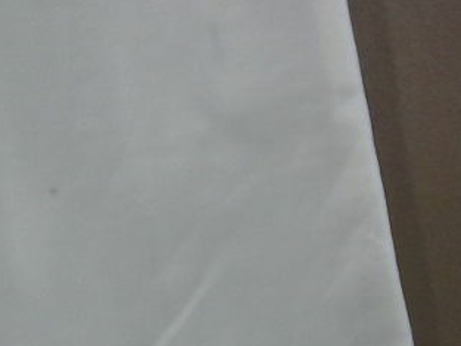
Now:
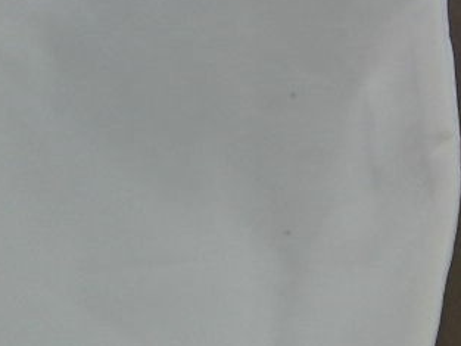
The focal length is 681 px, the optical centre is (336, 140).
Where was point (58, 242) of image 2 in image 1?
out of view
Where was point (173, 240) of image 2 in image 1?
out of view
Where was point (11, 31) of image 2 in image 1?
out of view
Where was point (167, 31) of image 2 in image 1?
out of view
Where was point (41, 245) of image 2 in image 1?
out of view
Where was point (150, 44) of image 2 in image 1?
out of view
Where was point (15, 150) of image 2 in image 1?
out of view
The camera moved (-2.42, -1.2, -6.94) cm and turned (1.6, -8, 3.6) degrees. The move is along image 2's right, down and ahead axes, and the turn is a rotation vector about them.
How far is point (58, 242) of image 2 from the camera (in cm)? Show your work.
In image 1: out of view, so can't triangulate
Depth by eye ≈ 24.2 cm
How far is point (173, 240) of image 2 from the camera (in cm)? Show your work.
In image 1: out of view, so can't triangulate
Depth by eye ≈ 23.7 cm
